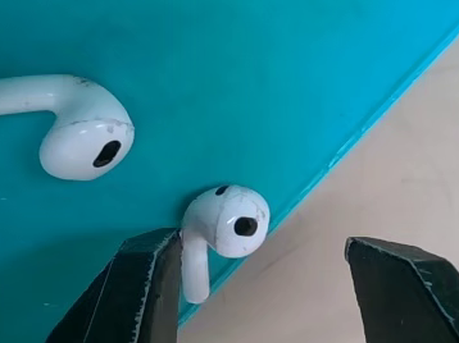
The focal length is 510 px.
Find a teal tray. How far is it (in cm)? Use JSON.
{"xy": [255, 37], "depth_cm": 9.3}
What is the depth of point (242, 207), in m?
0.098
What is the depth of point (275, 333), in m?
0.127
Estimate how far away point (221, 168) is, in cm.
10.4
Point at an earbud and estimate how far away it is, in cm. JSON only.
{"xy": [227, 219], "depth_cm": 9.7}
